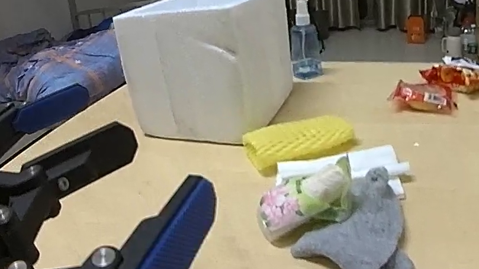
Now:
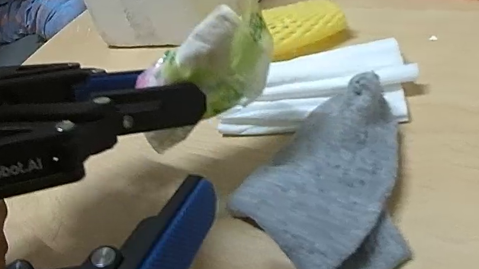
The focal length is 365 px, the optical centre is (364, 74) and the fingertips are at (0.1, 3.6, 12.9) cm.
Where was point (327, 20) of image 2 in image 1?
[341, 132]
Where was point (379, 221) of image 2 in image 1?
[396, 250]
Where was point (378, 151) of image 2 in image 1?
[390, 213]
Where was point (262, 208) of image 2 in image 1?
[324, 246]
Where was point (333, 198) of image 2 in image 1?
[367, 239]
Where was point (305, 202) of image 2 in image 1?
[350, 242]
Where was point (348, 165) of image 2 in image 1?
[373, 221]
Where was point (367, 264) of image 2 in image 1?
out of view
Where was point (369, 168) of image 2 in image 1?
[386, 222]
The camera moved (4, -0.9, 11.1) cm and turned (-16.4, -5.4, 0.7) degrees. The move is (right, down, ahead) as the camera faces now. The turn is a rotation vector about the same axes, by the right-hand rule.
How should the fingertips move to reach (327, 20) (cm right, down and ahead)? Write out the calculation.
Match in image 1: (341, 132)
Lens distortion: small
With the camera's turn undone = (341, 132) rotated by (16.4, 5.4, -0.7) degrees = (376, 27)
Disparity in x = 376 - 327 = 49 px
Pixels from centre = 376 - 364 = 12 px
Depth = (focal length * move right - pixels from centre * move ahead) / disparity = (365 * 4 - 12 * 11.1) / 49 = (1460 - 133.2) / 49 = 1326.8 / 49 = 27.1 cm
Right of the camera = (x - centre x) * depth / focal length = (327 - 364) * 27.1 / 365 = -2.7 cm
Down from the camera = (y - centre y) * depth / focal length = (20 - 74) * 27.1 / 365 = -4.0 cm
Offset = (right, down, depth) - fingertips = (-2.7, -4.0, 27.1) - (0.1, 3.6, 12.9) = (-2.8, -7.6, 14.2) cm
Would the fingertips close on that exact spot? no
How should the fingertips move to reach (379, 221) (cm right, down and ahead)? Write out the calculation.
Match in image 1: (396, 250)
Lens distortion: too large to triangulate
Depth ~ 14.4 cm
Right of the camera ~ 0.6 cm
Down from the camera ~ 6.2 cm
Offset = (right, down, depth) - fingertips = (0.6, 6.2, 14.4) - (0.1, 3.6, 12.9) = (0.5, 2.6, 1.5) cm
Would the fingertips close on that exact spot? no
